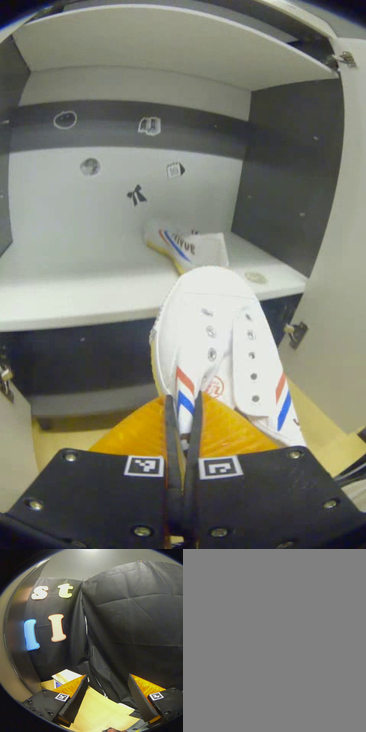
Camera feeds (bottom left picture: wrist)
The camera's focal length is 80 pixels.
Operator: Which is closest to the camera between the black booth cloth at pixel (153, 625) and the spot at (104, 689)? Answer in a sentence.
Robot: Between the black booth cloth at pixel (153, 625) and the spot at (104, 689), the lens is nearest to the black booth cloth at pixel (153, 625).
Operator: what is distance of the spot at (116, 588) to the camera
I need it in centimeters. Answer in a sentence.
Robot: In this image, the depth of the spot at (116, 588) is roughly 51.9 centimeters.
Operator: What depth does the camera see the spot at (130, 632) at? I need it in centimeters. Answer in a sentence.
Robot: The depth of the spot at (130, 632) is 50.9 centimeters.
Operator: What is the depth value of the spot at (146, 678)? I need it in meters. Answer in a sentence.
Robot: The estimated depth of the spot at (146, 678) from the camera is 0.465 meters.
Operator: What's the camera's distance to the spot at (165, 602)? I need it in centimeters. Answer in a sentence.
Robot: Relative to the camera, the spot at (165, 602) sits at a depth of 27.8 centimeters.
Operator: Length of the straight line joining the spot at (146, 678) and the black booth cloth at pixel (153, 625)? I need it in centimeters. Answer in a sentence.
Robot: The 3D distance between the spot at (146, 678) and the black booth cloth at pixel (153, 625) comes to 46.7 centimeters.
